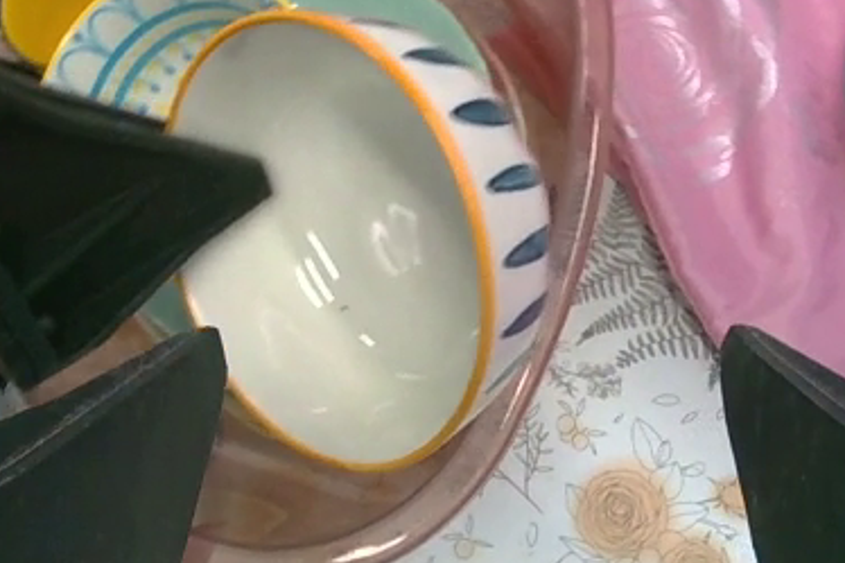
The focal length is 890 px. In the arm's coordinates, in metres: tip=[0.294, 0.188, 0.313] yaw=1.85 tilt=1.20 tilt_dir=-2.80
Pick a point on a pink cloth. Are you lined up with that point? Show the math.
Pink cloth: pixel (780, 236)
Going straight down, the gripper lands at: (504, 387)
Error right in the image ≈ 0.101 m
Error up in the image ≈ 0.104 m
Image right, in the arm's axes = (cos(yaw), sin(yaw)) = (cos(1.85), sin(1.85)) = (-0.276, 0.961)
Image up, in the arm's axes = (-sin(yaw), cos(yaw)) = (-0.961, -0.276)
Move = error right * image right + error up * image up = 0.101 * (-0.276, 0.961) + 0.104 * (-0.961, -0.276) = (-0.128, 0.068) m
New position = tip + move = (0.294, 0.188) + (-0.128, 0.068) = (0.166, 0.256) m
Length of the move = sqrt((-0.128)^2 + 0.068^2) = 0.145 m
Lined up (within 0.02 m)? 0.145 >= 0.02, so no
